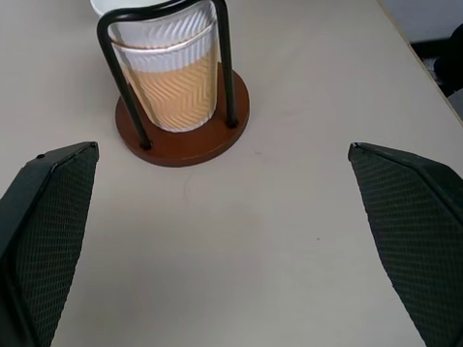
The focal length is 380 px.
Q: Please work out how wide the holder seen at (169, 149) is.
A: 7.0 cm
